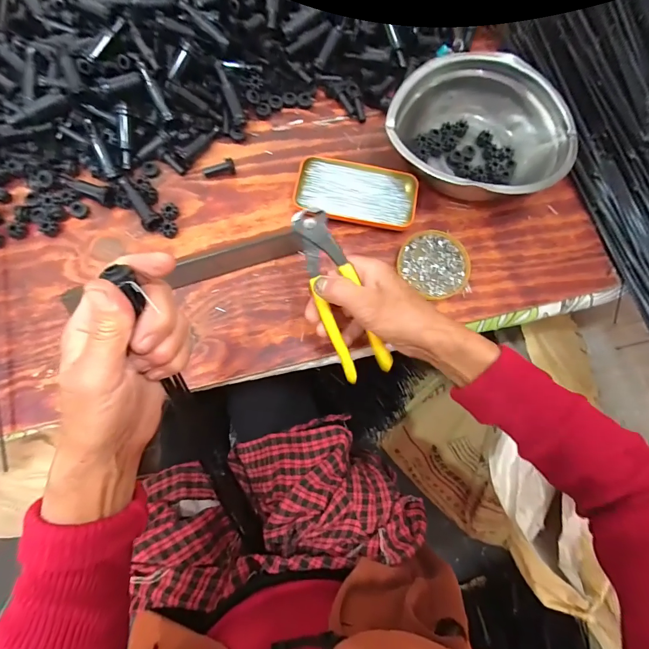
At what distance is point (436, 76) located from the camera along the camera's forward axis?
0.430 m

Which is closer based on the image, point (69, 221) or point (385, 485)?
point (69, 221)

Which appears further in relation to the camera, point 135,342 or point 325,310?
point 325,310

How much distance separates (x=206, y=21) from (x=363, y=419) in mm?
970

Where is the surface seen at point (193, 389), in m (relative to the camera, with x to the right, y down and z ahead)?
(-0.139, 0.069, 0.389)

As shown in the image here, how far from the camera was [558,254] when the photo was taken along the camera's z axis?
0.456 m

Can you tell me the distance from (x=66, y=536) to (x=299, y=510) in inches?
11.42

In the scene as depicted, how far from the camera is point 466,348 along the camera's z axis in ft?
1.000

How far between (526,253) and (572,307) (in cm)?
9.6

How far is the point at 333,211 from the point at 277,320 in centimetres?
15.0

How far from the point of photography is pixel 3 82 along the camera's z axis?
1.440ft

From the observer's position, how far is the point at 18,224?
1.361 ft

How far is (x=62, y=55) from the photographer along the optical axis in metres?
0.408

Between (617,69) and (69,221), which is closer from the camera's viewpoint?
(69,221)

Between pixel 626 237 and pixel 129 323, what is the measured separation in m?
0.559

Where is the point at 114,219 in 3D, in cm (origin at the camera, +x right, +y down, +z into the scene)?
(-25.0, -12.4, 43.4)

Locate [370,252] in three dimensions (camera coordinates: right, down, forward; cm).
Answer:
(5.5, -8.6, 43.6)

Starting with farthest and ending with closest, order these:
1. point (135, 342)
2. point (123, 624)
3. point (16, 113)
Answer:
point (16, 113) → point (123, 624) → point (135, 342)

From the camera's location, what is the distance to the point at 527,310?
453mm

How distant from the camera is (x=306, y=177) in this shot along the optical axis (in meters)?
0.450

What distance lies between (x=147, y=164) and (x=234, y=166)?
0.102 metres

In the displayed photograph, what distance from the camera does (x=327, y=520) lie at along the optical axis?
46.8 cm

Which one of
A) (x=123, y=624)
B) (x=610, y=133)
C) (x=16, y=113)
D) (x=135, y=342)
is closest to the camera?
(x=135, y=342)
